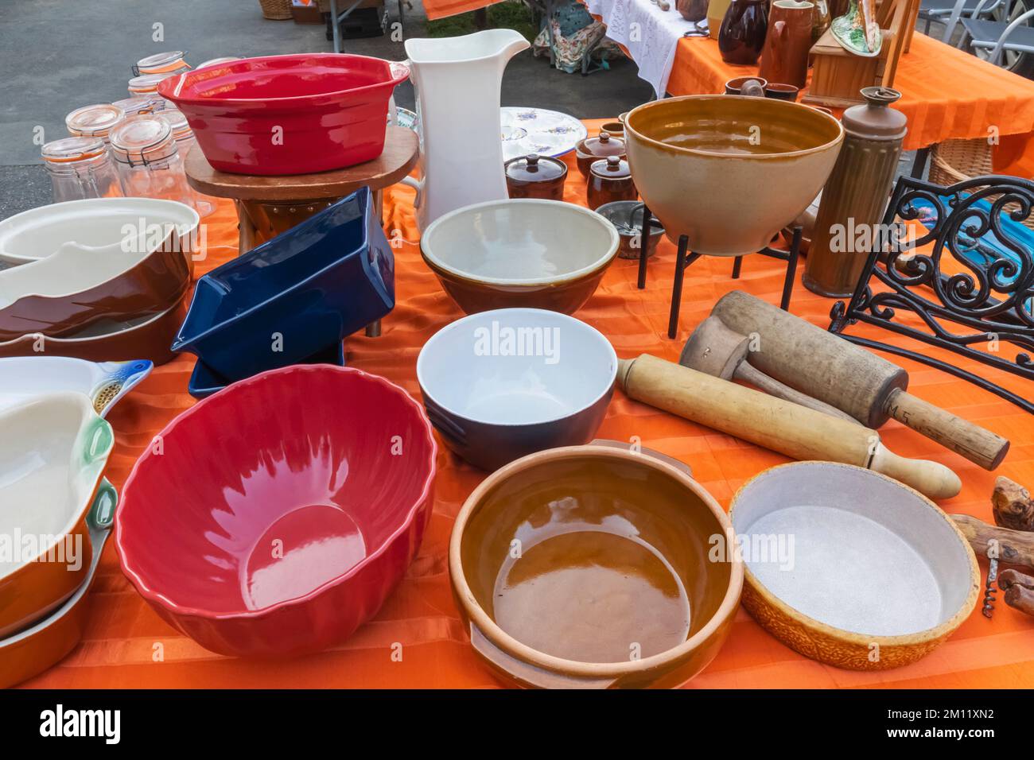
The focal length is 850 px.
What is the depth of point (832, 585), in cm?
72.1
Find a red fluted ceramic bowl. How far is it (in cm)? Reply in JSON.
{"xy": [279, 511], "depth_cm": 79.8}
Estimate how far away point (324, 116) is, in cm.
91.8
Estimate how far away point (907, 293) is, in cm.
100.2
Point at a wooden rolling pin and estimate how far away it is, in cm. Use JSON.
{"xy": [775, 422], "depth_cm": 84.2}
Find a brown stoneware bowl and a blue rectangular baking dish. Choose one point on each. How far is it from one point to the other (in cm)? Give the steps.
Brown stoneware bowl: at (593, 570), depth ~ 72.9 cm
Blue rectangular baking dish: at (293, 292), depth ~ 80.1 cm
Gap across the image ~ 36.7 cm
Depth gap = 80.1 - 72.9 = 7.2 cm
Straight-line distance = sqrt(gap across the image**2 + depth gap**2) = sqrt(36.7**2 + 7.2**2) = 37.4 cm
